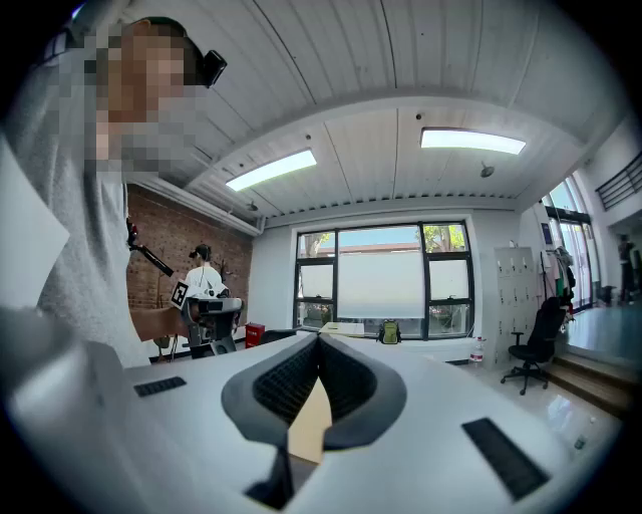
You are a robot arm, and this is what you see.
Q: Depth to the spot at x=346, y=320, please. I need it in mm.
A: Looks like 2852 mm.
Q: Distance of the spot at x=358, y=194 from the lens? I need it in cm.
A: Looks like 248.1 cm.
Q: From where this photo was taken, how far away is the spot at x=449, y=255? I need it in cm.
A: Roughly 232.9 cm from the viewpoint.
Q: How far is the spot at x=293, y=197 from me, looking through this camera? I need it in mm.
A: Maybe 2625 mm.
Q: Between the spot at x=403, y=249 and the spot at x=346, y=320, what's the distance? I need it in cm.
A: It's about 178.3 cm.
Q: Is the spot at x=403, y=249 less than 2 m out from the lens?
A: nope
